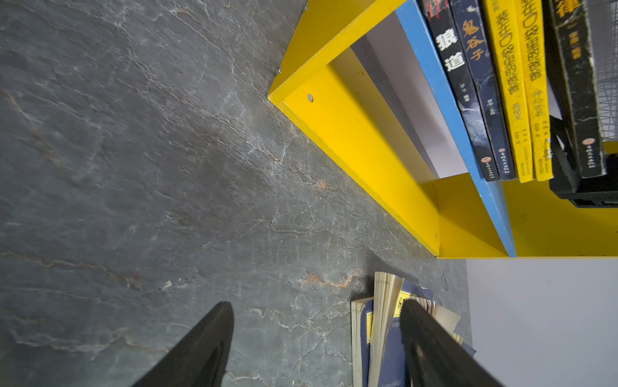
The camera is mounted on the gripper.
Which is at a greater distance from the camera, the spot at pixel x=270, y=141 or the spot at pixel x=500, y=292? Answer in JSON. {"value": "spot at pixel x=500, y=292"}
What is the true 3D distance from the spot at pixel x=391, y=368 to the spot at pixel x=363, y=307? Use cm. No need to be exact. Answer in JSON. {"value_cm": 8}
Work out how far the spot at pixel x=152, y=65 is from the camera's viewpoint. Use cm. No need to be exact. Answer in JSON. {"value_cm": 16}
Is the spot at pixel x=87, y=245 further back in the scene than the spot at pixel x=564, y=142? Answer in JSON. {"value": false}
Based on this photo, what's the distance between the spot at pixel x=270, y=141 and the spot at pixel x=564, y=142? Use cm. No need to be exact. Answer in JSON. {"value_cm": 31}
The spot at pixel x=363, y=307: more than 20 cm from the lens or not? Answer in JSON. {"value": true}
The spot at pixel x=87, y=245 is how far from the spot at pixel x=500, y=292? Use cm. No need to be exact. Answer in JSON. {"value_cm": 91}
